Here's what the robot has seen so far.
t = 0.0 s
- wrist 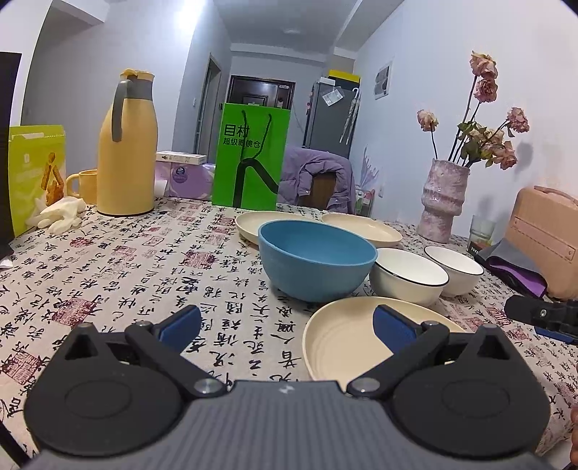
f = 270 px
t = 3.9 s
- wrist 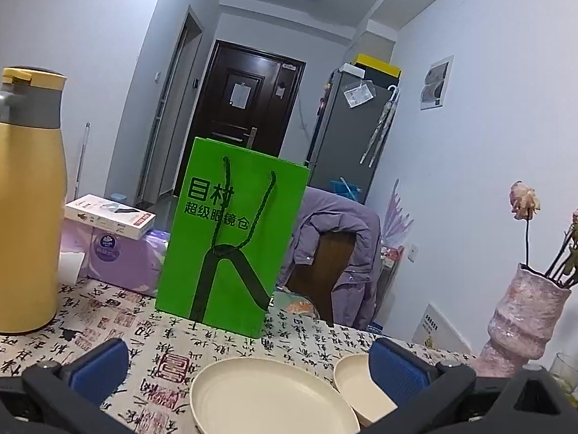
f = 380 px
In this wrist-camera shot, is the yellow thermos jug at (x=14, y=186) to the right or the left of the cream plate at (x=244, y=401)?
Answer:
left
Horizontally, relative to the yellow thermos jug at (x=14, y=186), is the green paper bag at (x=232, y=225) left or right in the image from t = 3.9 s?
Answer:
right
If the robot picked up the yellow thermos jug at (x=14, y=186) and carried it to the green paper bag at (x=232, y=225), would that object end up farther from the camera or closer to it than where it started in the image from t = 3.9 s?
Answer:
farther
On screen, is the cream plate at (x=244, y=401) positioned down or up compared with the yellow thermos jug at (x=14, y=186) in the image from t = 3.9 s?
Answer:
down
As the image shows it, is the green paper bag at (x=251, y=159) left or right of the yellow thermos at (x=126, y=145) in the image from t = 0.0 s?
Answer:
right
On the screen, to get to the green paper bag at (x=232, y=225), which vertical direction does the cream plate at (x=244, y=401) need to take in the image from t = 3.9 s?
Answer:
up
